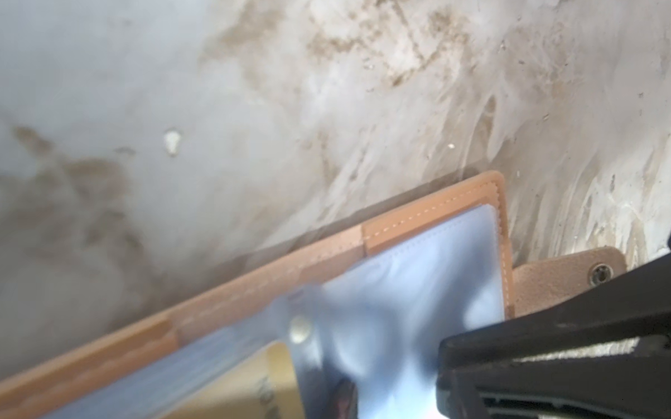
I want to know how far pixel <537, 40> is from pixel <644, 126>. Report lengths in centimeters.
Roughly 13.4 cm
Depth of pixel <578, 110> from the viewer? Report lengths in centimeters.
Roughly 15.2 cm
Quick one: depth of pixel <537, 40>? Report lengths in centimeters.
Roughly 12.8 cm
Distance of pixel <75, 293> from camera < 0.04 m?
No
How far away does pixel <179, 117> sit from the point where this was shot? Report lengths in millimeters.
Roughly 74 mm
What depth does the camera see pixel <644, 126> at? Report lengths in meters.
Roughly 0.199 m
